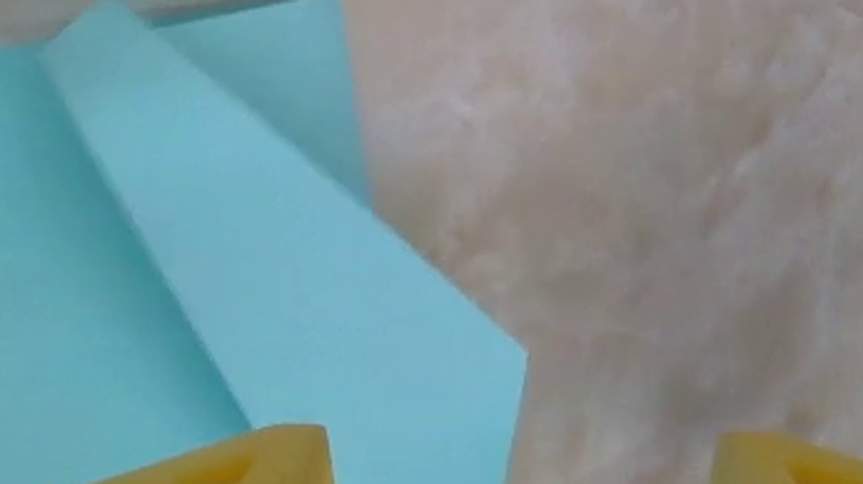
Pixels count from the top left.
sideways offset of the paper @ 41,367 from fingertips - Left by 8 centimeters
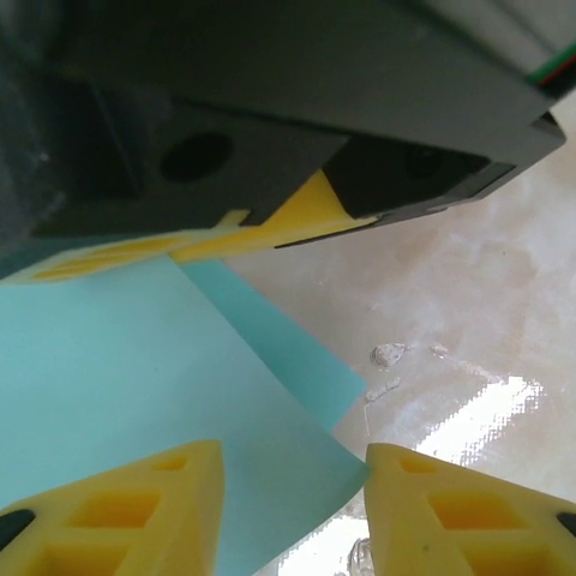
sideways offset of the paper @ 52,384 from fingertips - Left by 6 centimeters
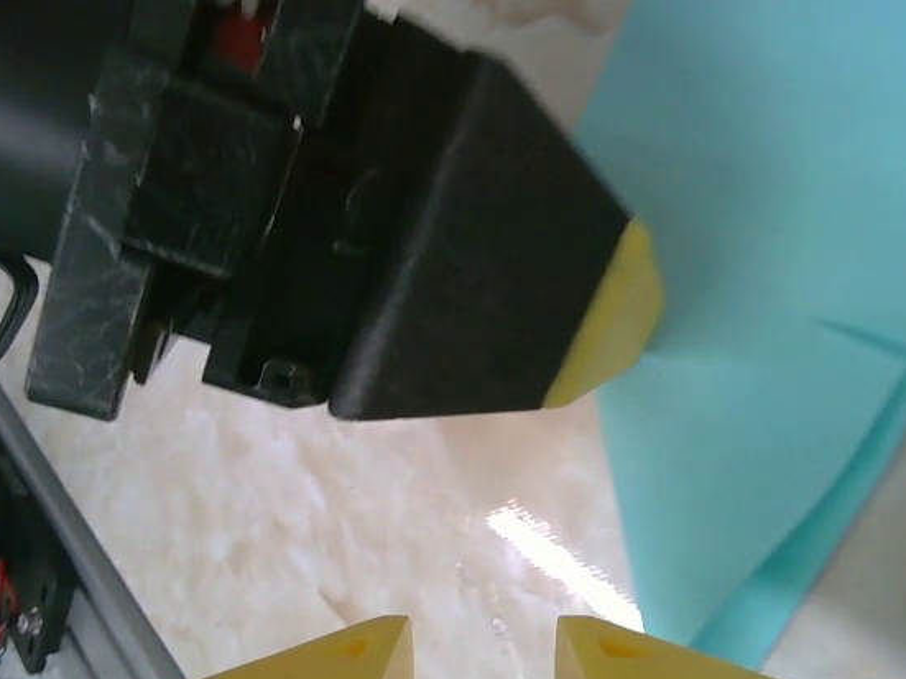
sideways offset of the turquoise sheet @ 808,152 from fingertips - Right by 6 centimeters
